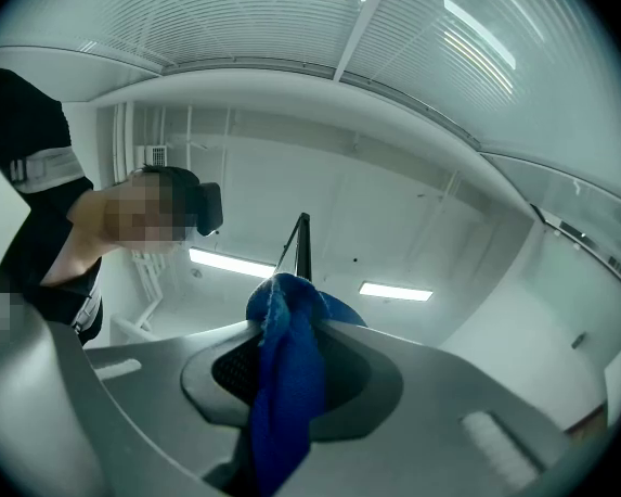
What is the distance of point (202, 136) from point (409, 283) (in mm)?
3840

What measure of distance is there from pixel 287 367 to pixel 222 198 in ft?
7.62

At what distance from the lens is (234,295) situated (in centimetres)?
265.2

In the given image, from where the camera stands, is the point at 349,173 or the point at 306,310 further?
the point at 349,173

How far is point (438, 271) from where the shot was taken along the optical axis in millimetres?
2561

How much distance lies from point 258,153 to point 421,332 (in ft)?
13.62

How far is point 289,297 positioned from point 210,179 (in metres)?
2.33

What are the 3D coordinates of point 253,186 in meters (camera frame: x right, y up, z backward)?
(-0.714, 0.782, -1.901)

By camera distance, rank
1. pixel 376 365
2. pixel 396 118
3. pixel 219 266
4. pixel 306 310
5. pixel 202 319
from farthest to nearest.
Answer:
pixel 202 319 → pixel 219 266 → pixel 396 118 → pixel 306 310 → pixel 376 365

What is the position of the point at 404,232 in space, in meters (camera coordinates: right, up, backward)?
(1.371, 0.217, -2.234)

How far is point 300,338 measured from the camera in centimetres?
9.0

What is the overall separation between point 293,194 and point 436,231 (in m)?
2.17

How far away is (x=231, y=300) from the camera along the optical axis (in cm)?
270.7

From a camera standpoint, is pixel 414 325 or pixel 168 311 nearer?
pixel 168 311

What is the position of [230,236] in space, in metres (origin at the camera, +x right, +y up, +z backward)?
(-1.174, 0.178, -2.242)

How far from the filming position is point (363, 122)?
3.954 feet

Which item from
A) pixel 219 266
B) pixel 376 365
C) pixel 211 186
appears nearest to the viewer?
pixel 376 365

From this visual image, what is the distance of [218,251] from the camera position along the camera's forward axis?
236.0 cm

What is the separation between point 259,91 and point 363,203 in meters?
1.66

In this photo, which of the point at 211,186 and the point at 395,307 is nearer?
the point at 211,186

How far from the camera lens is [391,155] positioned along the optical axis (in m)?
1.74

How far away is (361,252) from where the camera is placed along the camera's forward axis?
94.22 inches

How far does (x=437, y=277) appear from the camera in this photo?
2614 mm
